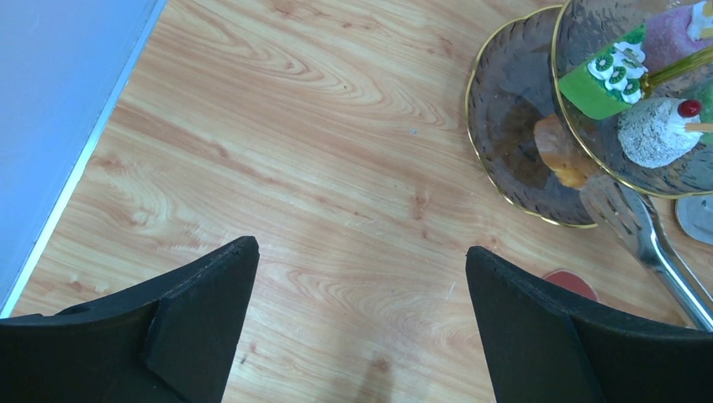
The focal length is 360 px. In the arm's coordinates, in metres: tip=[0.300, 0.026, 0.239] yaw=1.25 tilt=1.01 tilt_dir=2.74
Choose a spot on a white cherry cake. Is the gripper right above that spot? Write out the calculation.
White cherry cake: at (656, 134)
Spot straight below the gripper: (334, 251)
Offset right in the picture ≈ 0.234 m
Offset up in the picture ≈ 0.091 m
Picture right, in the arm's axes = (cos(yaw), sin(yaw)) = (cos(1.25), sin(1.25)) = (0.315, 0.949)
Picture up, in the arm's axes = (-sin(yaw), cos(yaw)) = (-0.949, 0.315)
Move = offset right × picture right + offset up × picture up = 0.234 × (0.315, 0.949) + 0.091 × (-0.949, 0.315) = (-0.013, 0.251) m
Goal = tip + move = (0.300, 0.026) + (-0.013, 0.251) = (0.287, 0.277) m
Length of the move = √((-0.013)² + 0.251²) = 0.251 m
Lined up (within 0.02 m)? 0.251 ≥ 0.02, so no
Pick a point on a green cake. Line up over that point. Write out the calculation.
Green cake: at (601, 80)
Spot straight below the gripper: (334, 251)
Offset right in the picture ≈ 0.184 m
Offset up in the picture ≈ 0.128 m
Picture right, in the arm's axes = (cos(yaw), sin(yaw)) = (cos(1.25), sin(1.25)) = (0.315, 0.949)
Picture up, in the arm's axes = (-sin(yaw), cos(yaw)) = (-0.949, 0.315)
Move = offset right × picture right + offset up × picture up = 0.184 × (0.315, 0.949) + 0.128 × (-0.949, 0.315) = (-0.064, 0.215) m
Goal = tip + move = (0.300, 0.026) + (-0.064, 0.215) = (0.236, 0.241) m
Length of the move = √((-0.064)² + 0.215²) = 0.224 m
Lined up before the move (within 0.02 m)? 0.224 ≥ 0.02, so no
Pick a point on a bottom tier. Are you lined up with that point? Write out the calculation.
Bottom tier: at (504, 143)
Spot straight below the gripper: (334, 251)
Offset right in the picture ≈ 0.181 m
Offset up in the picture ≈ 0.120 m
Picture right, in the arm's axes = (cos(yaw), sin(yaw)) = (cos(1.25), sin(1.25)) = (0.315, 0.949)
Picture up, in the arm's axes = (-sin(yaw), cos(yaw)) = (-0.949, 0.315)
Move = offset right × picture right + offset up × picture up = 0.181 × (0.315, 0.949) + 0.120 × (-0.949, 0.315) = (-0.057, 0.210) m
Goal = tip + move = (0.300, 0.026) + (-0.057, 0.210) = (0.243, 0.236) m
Length of the move = √((-0.057)² + 0.210²) = 0.218 m
Lined up (within 0.02 m)? 0.218 ≥ 0.02, so no
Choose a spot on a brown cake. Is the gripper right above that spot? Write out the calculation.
Brown cake: at (562, 155)
Spot straight below the gripper: (334, 251)
Offset right in the picture ≈ 0.191 m
Offset up in the picture ≈ 0.086 m
Picture right, in the arm's axes = (cos(yaw), sin(yaw)) = (cos(1.25), sin(1.25)) = (0.315, 0.949)
Picture up, in the arm's axes = (-sin(yaw), cos(yaw)) = (-0.949, 0.315)
Move = offset right × picture right + offset up × picture up = 0.191 × (0.315, 0.949) + 0.086 × (-0.949, 0.315) = (-0.021, 0.208) m
Goal = tip + move = (0.300, 0.026) + (-0.021, 0.208) = (0.279, 0.234) m
Length of the move = √((-0.021)² + 0.208²) = 0.209 m
Lined up (within 0.02 m)? 0.209 ≥ 0.02, so no
